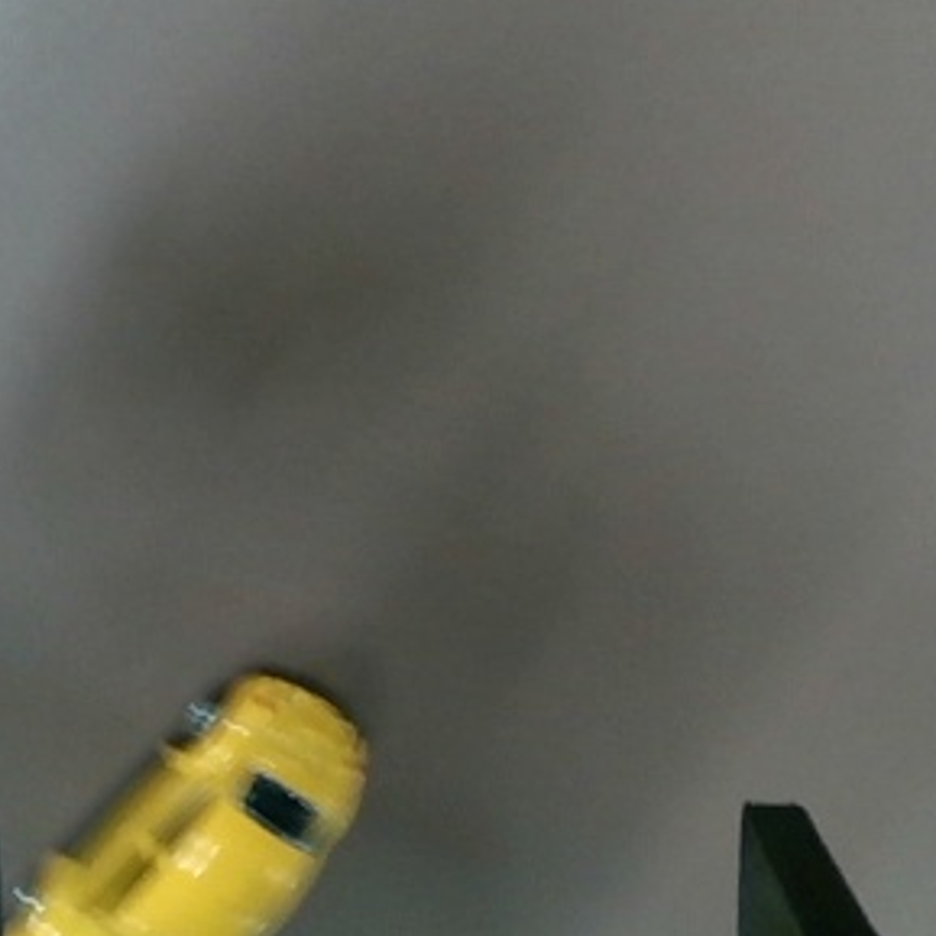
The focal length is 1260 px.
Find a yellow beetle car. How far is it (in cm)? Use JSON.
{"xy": [199, 853], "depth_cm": 29.8}
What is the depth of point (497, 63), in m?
0.304
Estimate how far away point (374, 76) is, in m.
0.297
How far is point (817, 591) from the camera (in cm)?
37.3
